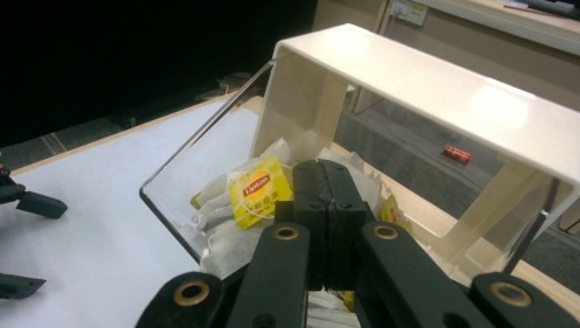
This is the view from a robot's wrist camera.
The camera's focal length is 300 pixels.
Q: Hey, how wide's the yellow-tagged tea bag seen at column 260, row 187? [mm]
A: 28 millimetres
Q: Find the depth of the yellow-tagged tea bag seen at column 260, row 187. [mm]
A: 139 millimetres
